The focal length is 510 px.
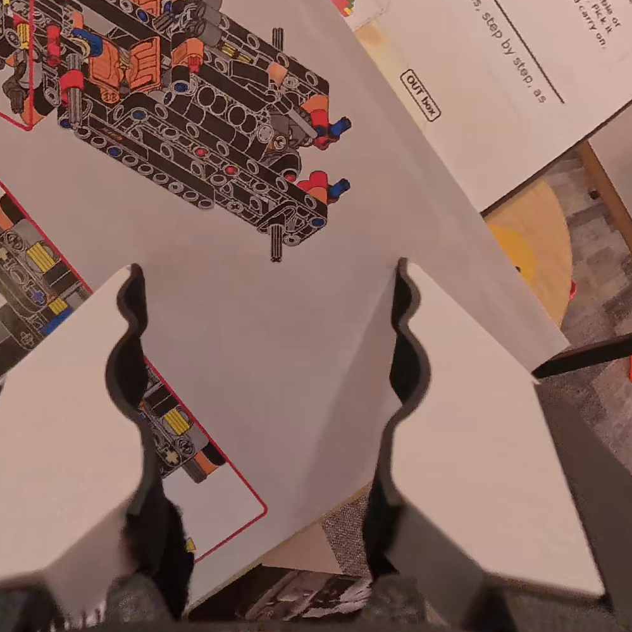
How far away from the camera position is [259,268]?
0.148m

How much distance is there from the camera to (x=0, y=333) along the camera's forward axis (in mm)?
145

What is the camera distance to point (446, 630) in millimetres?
54

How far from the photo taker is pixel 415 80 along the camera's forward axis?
5.86 inches

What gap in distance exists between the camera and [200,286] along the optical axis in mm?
147

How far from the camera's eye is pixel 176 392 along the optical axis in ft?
0.498
